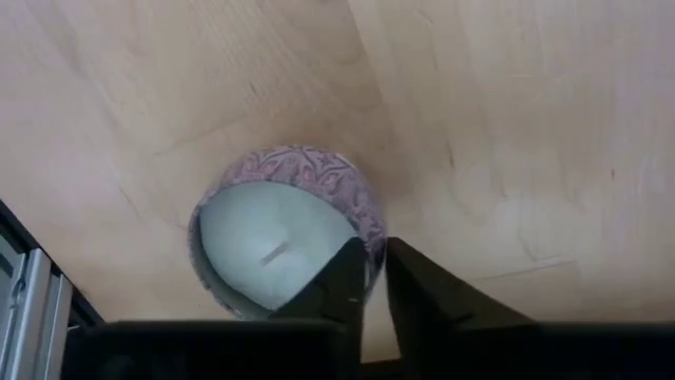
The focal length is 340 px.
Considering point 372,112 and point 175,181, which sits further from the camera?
point 175,181

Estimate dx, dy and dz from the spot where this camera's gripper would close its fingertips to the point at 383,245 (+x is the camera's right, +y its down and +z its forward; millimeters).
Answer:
(3, -2, -7)

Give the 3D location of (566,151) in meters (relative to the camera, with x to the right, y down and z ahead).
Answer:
(0.075, -0.013, 0.111)

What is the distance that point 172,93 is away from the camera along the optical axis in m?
0.129

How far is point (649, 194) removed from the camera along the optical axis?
11.2 centimetres

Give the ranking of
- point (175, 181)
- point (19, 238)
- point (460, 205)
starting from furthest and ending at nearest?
point (19, 238)
point (175, 181)
point (460, 205)

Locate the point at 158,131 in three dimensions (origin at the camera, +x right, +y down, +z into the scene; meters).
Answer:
(-0.073, -0.024, 0.137)

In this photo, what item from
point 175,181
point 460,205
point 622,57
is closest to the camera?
point 622,57

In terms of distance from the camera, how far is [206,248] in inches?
4.54

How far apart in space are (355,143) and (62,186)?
0.470 ft

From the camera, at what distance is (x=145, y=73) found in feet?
0.416

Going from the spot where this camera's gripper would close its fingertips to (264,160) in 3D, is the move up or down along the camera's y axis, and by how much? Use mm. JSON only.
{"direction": "up", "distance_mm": 28}

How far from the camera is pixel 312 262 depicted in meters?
0.115

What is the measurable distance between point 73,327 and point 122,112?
0.132 m

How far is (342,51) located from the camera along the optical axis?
110 mm

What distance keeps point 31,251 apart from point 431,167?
0.682ft

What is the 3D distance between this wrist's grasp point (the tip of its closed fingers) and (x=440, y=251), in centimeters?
4.1

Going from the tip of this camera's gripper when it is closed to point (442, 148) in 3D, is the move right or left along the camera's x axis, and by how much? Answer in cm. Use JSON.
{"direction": "right", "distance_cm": 2.5}

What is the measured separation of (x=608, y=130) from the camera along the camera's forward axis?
0.346ft

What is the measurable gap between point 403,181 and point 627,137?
2.78 inches

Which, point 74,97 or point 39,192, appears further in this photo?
point 39,192

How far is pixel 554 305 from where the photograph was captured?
0.451ft

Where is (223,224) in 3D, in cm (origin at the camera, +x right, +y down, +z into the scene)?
(-3.8, 1.1, 11.2)

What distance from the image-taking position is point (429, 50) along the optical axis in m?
0.105

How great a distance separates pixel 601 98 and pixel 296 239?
0.104 metres

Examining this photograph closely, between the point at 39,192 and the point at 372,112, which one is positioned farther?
the point at 39,192

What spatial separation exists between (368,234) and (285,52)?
0.219 ft
